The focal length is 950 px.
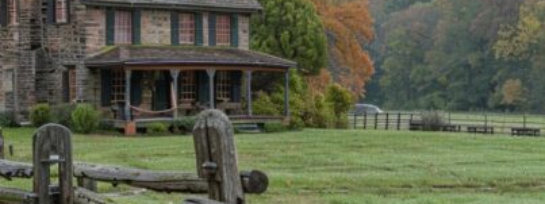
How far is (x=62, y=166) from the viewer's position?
24.0 feet

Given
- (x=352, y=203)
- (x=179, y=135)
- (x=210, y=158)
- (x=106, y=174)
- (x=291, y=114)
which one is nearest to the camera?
(x=210, y=158)

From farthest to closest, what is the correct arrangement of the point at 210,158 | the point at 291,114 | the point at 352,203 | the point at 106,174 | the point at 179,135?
the point at 291,114 > the point at 179,135 > the point at 352,203 > the point at 106,174 > the point at 210,158

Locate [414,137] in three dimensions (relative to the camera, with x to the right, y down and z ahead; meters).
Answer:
(5.18, 1.28, 34.30)

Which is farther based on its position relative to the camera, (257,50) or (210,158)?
(257,50)

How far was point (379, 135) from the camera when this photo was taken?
34.4 meters

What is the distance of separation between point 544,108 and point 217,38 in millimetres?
41769

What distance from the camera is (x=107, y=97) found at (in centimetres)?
3710

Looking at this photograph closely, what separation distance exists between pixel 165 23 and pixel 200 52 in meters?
1.79

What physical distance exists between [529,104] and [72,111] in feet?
161

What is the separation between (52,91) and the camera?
1506 inches

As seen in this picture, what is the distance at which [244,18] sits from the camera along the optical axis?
40.9m

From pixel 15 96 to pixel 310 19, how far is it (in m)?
13.6

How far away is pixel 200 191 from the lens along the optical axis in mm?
5658

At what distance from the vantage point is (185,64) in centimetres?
3541

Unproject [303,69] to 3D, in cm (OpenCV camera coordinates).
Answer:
(146, -152, 4433)

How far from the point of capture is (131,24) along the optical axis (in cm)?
3762

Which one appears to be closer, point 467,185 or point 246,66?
point 467,185

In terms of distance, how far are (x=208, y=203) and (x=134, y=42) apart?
32.8 metres

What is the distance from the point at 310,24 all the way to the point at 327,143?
1461 centimetres

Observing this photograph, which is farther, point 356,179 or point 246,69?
point 246,69

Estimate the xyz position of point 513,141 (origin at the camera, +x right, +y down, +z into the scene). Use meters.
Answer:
(8.58, 1.40, 33.25)

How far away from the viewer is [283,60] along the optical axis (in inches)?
1551
